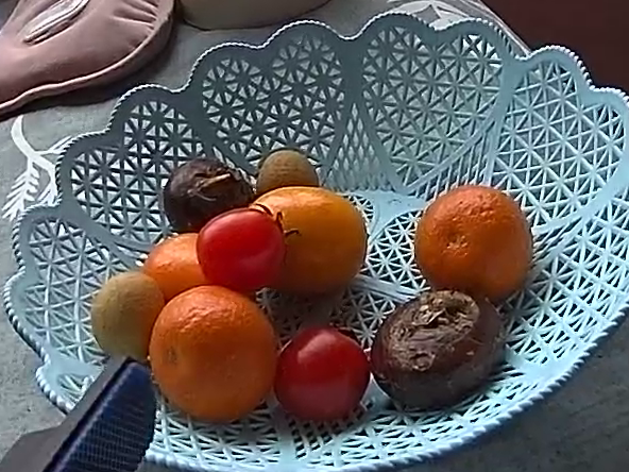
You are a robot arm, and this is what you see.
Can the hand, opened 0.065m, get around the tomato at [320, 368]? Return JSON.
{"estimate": true}
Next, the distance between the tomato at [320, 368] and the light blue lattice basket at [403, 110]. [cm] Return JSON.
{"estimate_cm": 13.9}
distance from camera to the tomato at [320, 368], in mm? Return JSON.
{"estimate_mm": 183}
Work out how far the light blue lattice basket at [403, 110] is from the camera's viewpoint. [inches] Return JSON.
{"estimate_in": 11.4}
